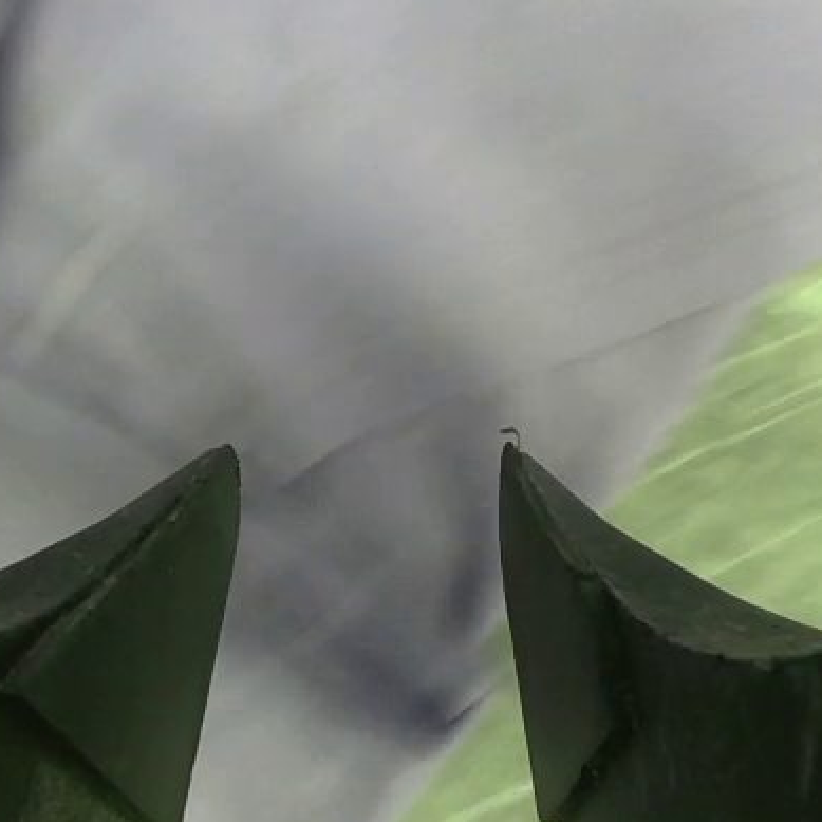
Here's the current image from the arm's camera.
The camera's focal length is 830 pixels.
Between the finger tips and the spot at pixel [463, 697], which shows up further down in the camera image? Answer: The spot at pixel [463, 697].
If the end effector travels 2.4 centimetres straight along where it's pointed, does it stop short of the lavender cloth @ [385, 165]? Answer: Yep.
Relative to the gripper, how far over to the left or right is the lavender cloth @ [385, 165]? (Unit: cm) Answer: 0.3 centimetres right.
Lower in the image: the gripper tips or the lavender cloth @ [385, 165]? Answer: The gripper tips.
